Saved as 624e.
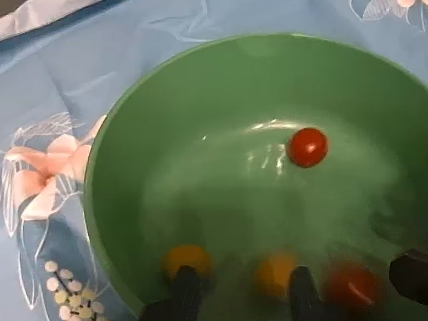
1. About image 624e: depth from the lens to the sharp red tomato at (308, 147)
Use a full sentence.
In camera coordinates, the sharp red tomato at (308, 147) has a depth of 231mm.
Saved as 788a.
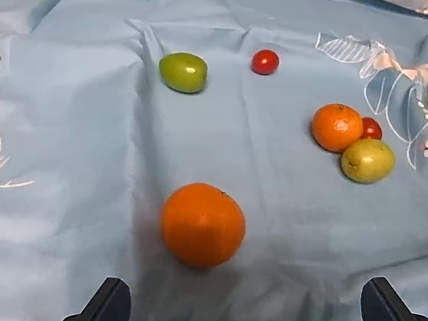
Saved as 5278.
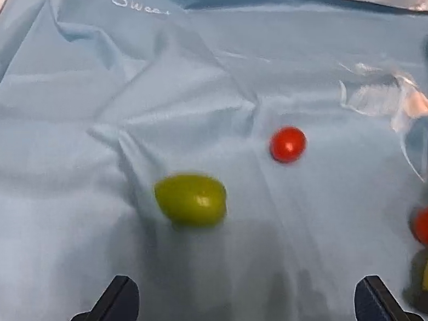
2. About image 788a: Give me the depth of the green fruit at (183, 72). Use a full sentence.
The range from the camera to the green fruit at (183, 72) is 263mm.
